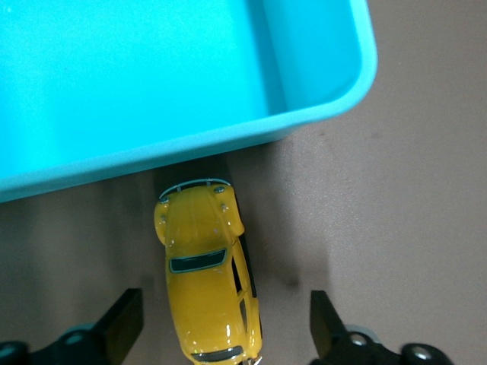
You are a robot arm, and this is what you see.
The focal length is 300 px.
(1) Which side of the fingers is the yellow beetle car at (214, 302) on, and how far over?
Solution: The side offset from the fingertips to the yellow beetle car at (214, 302) works out to 0.005 m to the left.
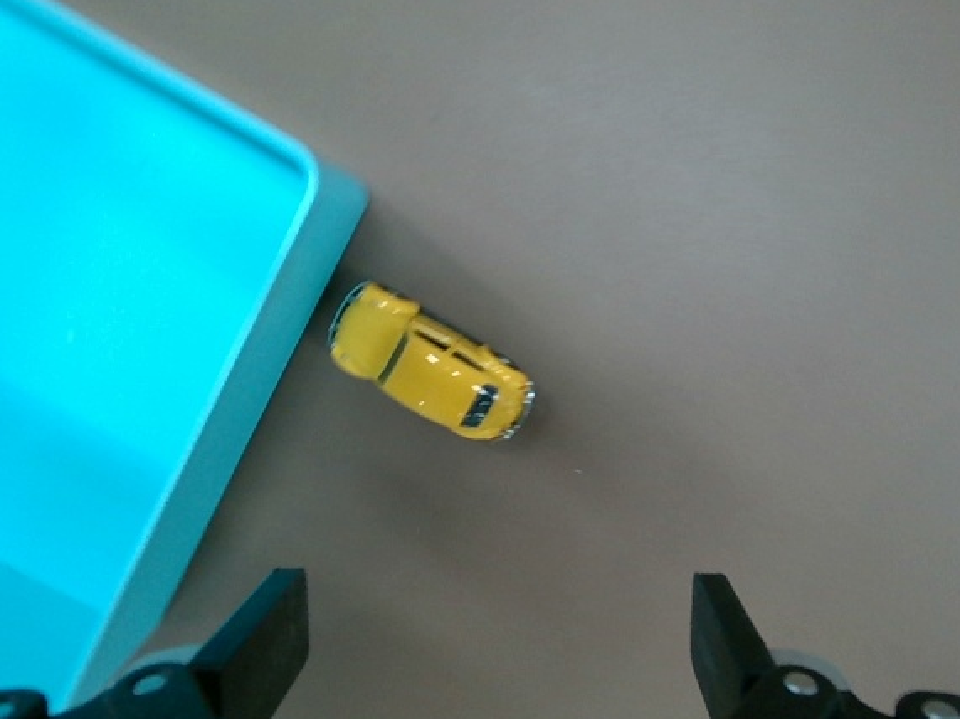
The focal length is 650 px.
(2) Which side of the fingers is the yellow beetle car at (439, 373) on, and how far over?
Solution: The side offset from the fingertips to the yellow beetle car at (439, 373) works out to 0.041 m to the left.
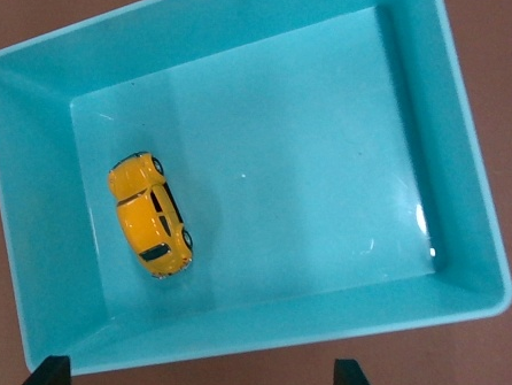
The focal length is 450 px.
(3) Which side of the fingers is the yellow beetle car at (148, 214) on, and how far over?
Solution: The side offset from the fingertips to the yellow beetle car at (148, 214) works out to 0.057 m to the left.
